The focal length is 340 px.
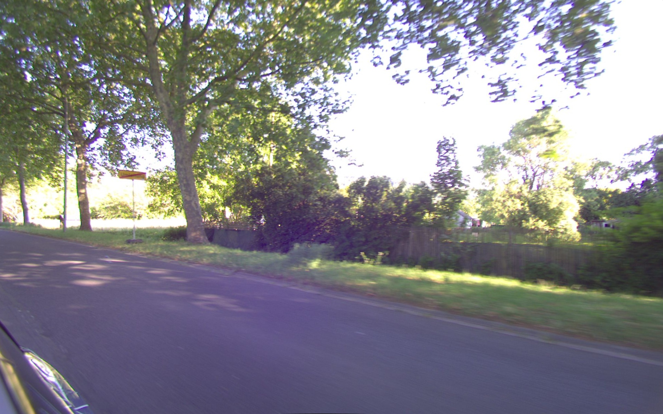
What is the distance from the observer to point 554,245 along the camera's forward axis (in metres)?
11.3

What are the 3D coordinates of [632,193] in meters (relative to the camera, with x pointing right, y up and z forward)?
(37.71, 1.54, 42.42)

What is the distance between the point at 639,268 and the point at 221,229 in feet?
72.0

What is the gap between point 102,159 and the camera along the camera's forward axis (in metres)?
25.9

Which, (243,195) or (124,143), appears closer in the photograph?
(243,195)

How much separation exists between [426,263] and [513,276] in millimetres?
3045

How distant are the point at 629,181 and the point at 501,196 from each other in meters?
20.9

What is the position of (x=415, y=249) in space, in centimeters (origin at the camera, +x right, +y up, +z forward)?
(373, -178, 1448)

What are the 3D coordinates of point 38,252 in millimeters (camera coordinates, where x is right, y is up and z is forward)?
(-10303, -1619, 12316)

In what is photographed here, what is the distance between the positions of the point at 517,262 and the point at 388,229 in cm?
527

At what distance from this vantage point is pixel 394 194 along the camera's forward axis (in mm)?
15069

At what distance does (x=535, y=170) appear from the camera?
123 feet

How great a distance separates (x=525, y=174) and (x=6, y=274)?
1826 inches

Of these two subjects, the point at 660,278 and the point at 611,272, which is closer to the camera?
the point at 660,278

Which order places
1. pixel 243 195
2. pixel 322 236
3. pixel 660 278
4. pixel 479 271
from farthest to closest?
1. pixel 243 195
2. pixel 322 236
3. pixel 479 271
4. pixel 660 278

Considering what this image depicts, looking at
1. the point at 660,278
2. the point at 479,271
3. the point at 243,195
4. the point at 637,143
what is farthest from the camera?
the point at 637,143

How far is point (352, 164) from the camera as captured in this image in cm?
1236

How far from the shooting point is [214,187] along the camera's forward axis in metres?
24.7

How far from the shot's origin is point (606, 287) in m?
9.98

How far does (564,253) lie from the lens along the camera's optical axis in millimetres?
11074

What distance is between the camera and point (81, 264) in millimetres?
9413

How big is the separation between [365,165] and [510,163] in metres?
31.3

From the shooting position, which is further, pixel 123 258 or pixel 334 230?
pixel 334 230
